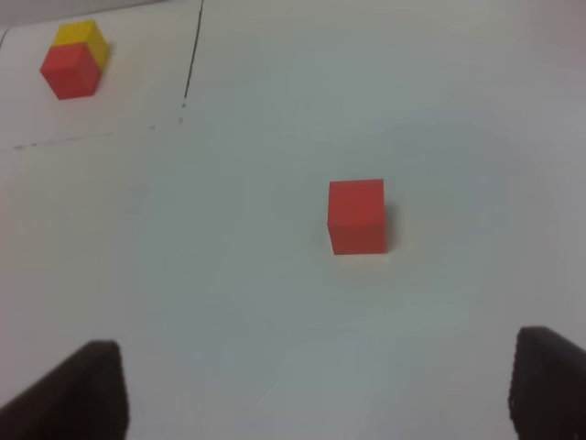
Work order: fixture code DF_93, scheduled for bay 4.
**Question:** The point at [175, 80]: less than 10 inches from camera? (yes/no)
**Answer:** no

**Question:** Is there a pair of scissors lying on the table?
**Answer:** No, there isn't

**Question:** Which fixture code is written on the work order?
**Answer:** DF_93

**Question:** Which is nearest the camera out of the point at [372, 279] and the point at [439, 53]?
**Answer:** the point at [372, 279]

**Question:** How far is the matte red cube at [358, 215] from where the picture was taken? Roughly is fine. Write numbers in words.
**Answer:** sixteen inches

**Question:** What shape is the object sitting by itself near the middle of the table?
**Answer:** It is shaped like a cube.

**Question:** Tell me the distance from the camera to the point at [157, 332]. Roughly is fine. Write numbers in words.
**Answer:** sixteen inches

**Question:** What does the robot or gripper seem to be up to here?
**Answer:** Probably picking up or sorting blocks

